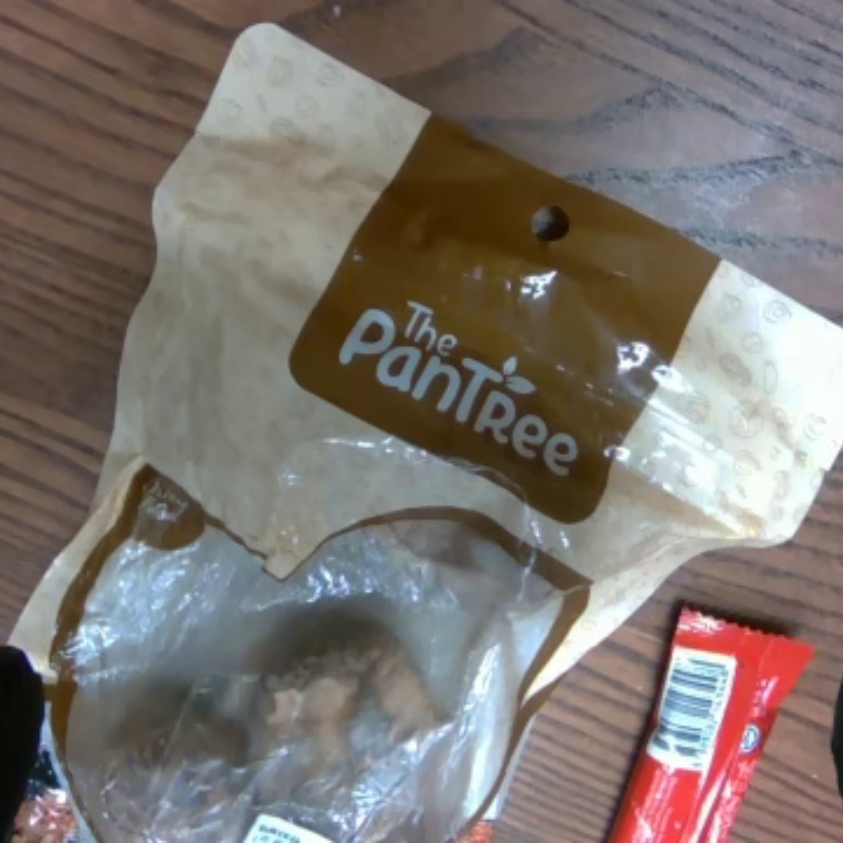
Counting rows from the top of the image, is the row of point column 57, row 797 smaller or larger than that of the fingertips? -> The row number is larger for point column 57, row 797.
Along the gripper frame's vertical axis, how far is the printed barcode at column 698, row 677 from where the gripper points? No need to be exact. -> Move 7 centimetres down.
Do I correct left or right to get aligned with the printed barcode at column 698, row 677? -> Right.
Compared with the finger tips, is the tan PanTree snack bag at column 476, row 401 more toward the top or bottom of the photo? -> The tan PanTree snack bag at column 476, row 401 is closer to the top edge than the finger tips.
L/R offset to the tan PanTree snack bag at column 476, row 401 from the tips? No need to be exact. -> Right: 1 centimetre.
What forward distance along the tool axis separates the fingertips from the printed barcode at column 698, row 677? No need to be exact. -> Roughly 7 centimetres.
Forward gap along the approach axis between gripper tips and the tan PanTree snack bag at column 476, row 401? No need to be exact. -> Roughly 7 centimetres.
